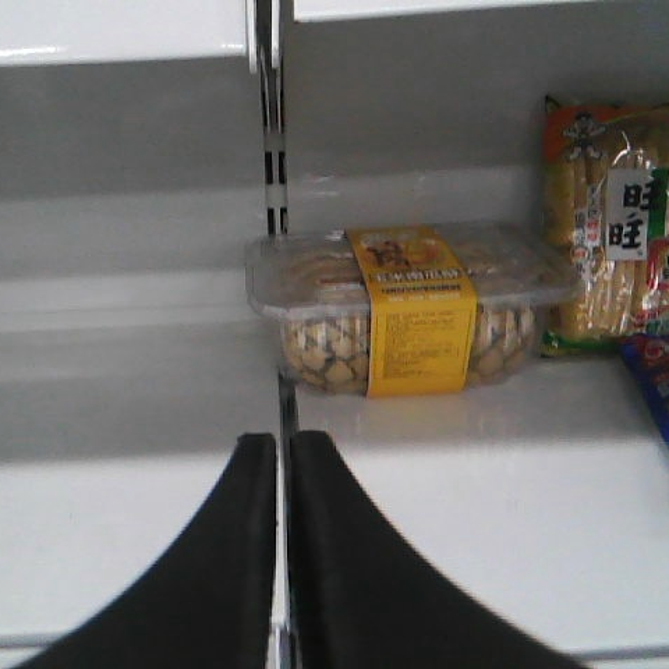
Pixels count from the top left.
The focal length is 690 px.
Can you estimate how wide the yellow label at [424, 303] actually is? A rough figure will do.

Approx. 72 mm

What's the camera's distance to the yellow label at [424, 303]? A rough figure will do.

Approx. 476 mm

